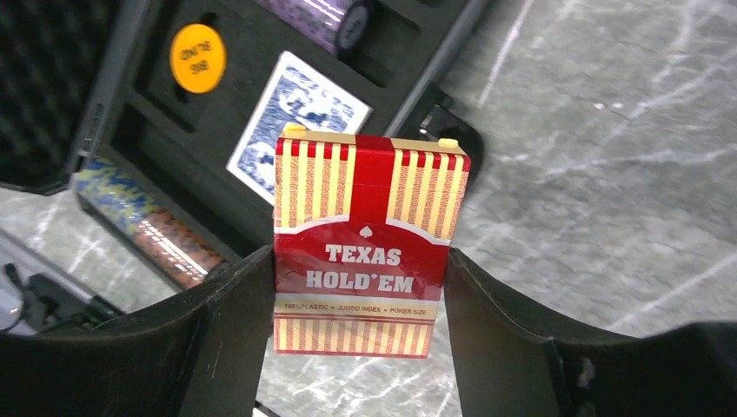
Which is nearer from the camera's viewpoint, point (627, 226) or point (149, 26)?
point (627, 226)

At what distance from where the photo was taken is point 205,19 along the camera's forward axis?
0.271 meters

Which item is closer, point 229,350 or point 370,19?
point 229,350

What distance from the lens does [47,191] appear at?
12.31 inches

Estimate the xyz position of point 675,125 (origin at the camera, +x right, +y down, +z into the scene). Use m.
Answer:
(0.185, -0.050, 0.230)

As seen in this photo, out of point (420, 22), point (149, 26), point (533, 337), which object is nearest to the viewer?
point (533, 337)

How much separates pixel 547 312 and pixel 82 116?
14.54 inches

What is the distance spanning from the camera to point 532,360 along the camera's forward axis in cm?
6.3

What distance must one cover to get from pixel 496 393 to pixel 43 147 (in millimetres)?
391

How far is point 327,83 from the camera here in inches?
9.00

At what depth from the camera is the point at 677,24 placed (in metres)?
0.221

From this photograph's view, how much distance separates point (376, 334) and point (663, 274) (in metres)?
0.211

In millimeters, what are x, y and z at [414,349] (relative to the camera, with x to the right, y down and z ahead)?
(16, 60, 157)

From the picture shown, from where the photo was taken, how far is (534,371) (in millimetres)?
62

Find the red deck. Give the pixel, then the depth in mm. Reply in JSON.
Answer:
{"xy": [365, 235], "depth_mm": 134}

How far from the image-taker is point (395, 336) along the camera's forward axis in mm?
154

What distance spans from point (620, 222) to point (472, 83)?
0.136 metres

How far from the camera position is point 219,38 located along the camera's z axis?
0.268 m
